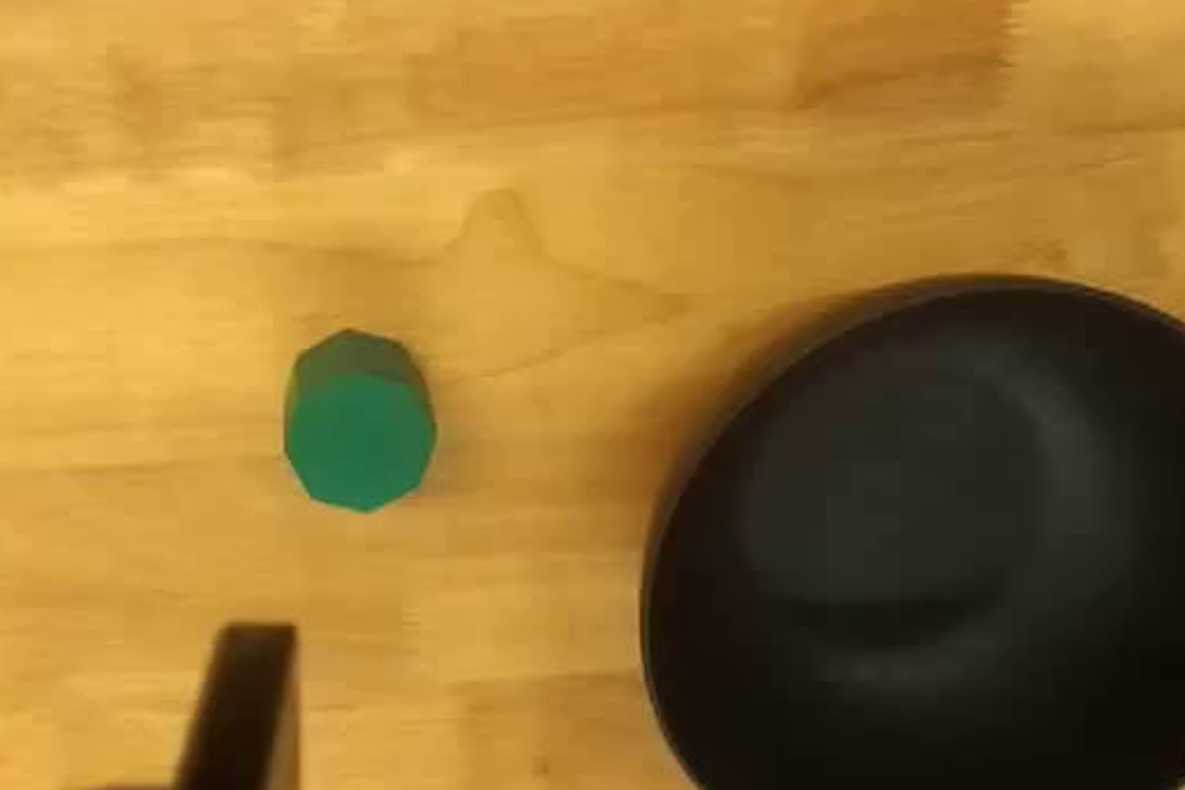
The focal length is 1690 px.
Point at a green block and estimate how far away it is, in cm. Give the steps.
Location: (363, 435)
Edge pixels: (360, 333), (360, 509)
Size in pixels = 509 - 333 = 176 px
Physical size ~ 4.8 cm
Depth = focal length * physical size / size in pixels = 1690 * 4.8 / 176 = 46.1 cm
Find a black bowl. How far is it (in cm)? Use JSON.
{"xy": [980, 520], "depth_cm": 49.1}
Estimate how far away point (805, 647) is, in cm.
50.1
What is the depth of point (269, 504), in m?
0.482
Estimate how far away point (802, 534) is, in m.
0.491
